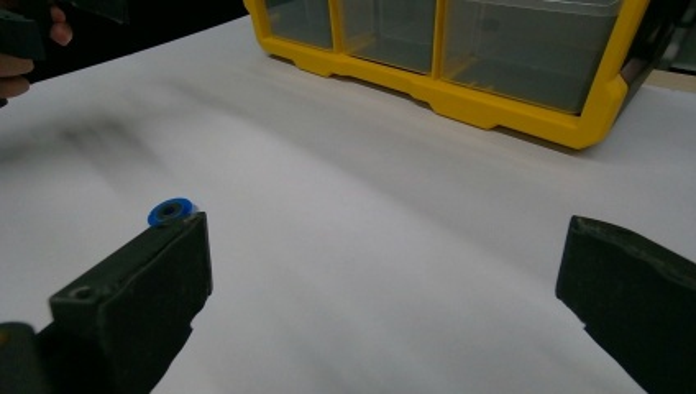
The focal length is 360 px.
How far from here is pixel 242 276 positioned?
203 mm

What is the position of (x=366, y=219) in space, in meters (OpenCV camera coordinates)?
(0.012, 0.014, 0.227)

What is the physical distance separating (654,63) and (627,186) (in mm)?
141

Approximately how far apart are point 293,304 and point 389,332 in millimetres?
52

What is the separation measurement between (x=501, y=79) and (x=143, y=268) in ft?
0.912

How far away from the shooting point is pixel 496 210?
0.725 feet

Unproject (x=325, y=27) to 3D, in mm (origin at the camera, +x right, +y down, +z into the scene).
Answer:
(-23, -177, 371)

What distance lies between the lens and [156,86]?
431 millimetres

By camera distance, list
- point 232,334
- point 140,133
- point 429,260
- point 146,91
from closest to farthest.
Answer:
point 232,334
point 429,260
point 140,133
point 146,91

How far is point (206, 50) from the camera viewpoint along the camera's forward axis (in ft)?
1.694

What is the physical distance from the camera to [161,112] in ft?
1.223

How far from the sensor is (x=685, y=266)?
0.201 feet

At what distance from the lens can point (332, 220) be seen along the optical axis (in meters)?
0.229

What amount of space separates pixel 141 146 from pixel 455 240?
28.6 centimetres

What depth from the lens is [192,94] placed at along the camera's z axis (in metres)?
0.401

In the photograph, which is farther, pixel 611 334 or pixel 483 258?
pixel 483 258
